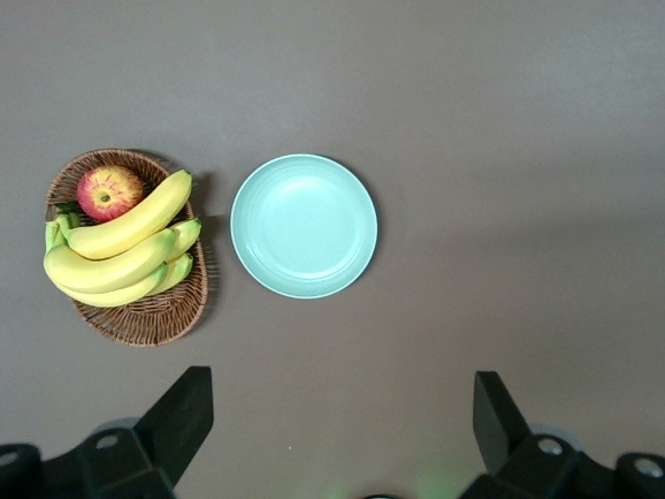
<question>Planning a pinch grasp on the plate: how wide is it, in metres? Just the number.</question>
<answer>0.199</answer>
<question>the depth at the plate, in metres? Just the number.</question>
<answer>0.620</answer>
